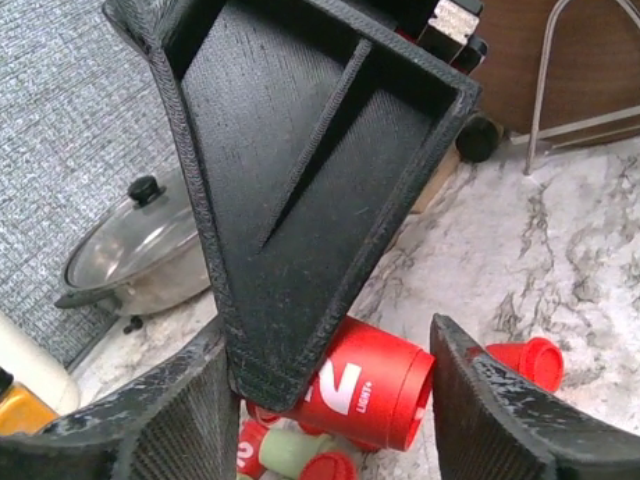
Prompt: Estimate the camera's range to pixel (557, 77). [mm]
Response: 460 millimeters.

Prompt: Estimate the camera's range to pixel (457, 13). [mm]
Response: 112 millimeters.

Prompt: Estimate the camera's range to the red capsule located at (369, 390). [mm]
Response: 118 millimeters.

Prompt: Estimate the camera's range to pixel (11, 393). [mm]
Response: 456 millimeters.

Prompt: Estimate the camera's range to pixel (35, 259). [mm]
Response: 690 millimeters.

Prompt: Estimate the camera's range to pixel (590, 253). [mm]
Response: 395 millimeters.

